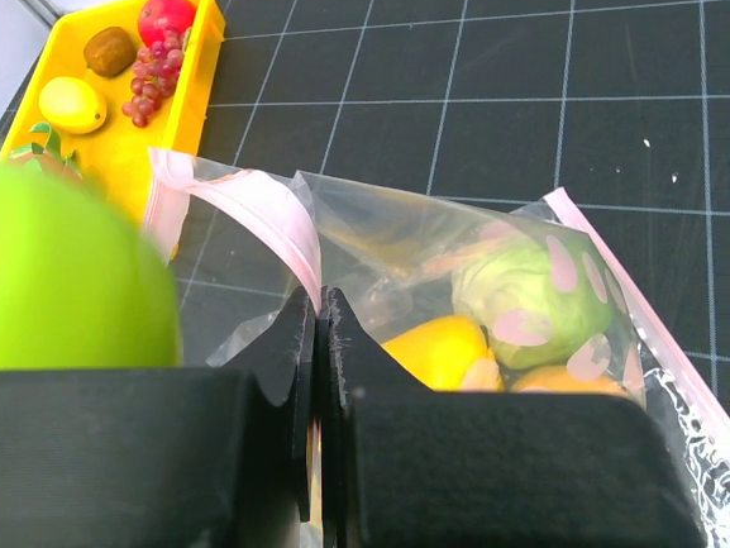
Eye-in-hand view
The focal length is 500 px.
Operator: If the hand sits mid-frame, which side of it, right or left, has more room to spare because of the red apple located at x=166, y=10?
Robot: Right.
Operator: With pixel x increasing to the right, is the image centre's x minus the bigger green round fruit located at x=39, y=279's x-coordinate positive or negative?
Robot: Positive.
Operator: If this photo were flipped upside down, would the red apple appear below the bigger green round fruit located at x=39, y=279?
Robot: Yes.
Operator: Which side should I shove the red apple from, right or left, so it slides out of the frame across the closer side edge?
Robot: Right.
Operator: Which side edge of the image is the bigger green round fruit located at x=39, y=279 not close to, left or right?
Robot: Right.
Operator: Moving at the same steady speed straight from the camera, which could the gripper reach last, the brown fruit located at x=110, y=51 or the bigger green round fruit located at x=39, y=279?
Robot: The brown fruit.
